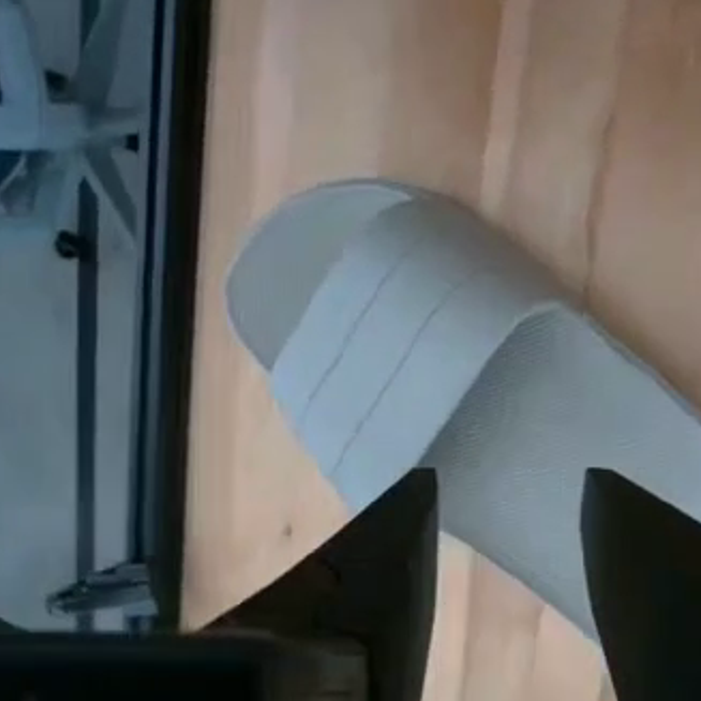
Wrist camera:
Input: Depth estimate for the grey slide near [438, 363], please.
Output: Roughly 218 mm.
Input: Right or left: which way to slide the gripper toward the grey slide?
Output: Left.
